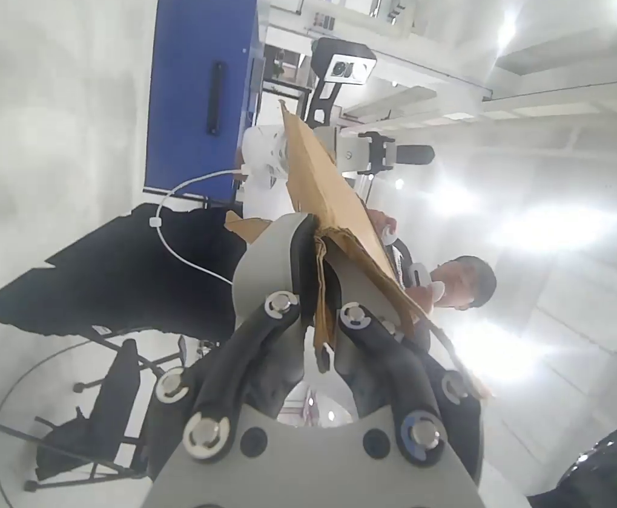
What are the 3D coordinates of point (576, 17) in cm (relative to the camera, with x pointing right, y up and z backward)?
(367.7, 323.9, -336.9)

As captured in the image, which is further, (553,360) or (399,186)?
(399,186)

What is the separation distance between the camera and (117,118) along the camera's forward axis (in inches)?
15.25

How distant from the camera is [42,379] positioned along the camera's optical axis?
4.527 feet

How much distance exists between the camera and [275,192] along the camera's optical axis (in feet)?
1.45

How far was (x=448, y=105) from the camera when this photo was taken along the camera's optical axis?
570.6cm

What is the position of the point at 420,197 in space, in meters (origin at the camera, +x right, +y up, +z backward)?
(2.681, 1.353, -6.787)

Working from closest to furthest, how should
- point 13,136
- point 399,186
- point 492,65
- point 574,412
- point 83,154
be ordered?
point 13,136 → point 83,154 → point 574,412 → point 492,65 → point 399,186

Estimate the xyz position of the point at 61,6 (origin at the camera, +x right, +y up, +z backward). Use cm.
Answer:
(-22.8, 22.6, -23.8)

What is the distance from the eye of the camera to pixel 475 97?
5.47 metres

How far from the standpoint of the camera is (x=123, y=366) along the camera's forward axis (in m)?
1.37

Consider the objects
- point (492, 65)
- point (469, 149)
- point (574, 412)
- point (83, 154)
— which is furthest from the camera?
point (469, 149)

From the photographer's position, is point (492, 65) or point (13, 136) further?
point (492, 65)

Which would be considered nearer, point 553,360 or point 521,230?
point 553,360

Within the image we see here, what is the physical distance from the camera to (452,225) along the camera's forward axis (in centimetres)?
605.3

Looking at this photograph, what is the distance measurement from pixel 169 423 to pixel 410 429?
0.05 m

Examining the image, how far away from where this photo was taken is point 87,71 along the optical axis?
0.991 feet

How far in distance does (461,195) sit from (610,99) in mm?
2858

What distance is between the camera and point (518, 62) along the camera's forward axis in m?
4.54

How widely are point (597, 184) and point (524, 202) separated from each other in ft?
3.60

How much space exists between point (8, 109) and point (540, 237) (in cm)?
615.4

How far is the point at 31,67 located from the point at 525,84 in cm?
655.5

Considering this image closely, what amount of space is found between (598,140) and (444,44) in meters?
3.28
